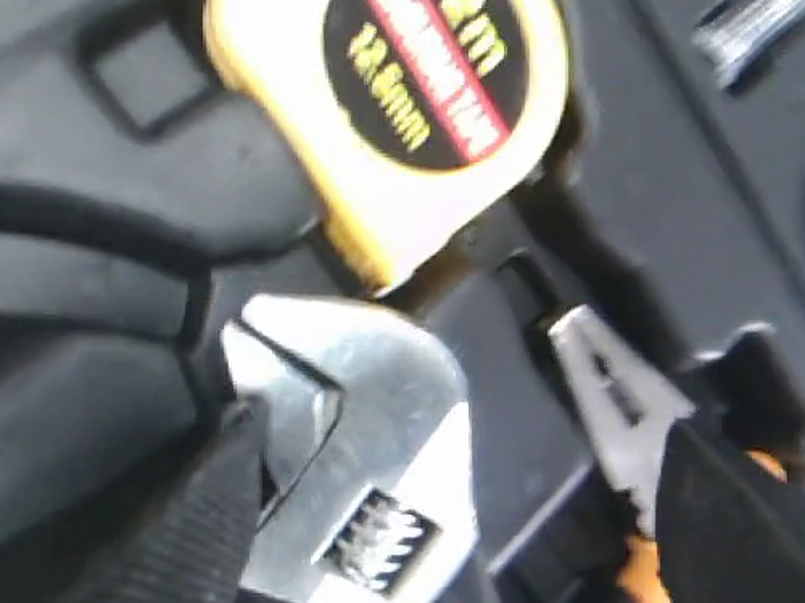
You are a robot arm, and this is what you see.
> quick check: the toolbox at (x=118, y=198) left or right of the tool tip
Left.
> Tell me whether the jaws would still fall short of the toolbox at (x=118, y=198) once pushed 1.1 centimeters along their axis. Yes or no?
Yes.
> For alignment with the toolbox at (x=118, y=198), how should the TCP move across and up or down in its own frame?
Left 5.2 centimeters, up 4.0 centimeters.
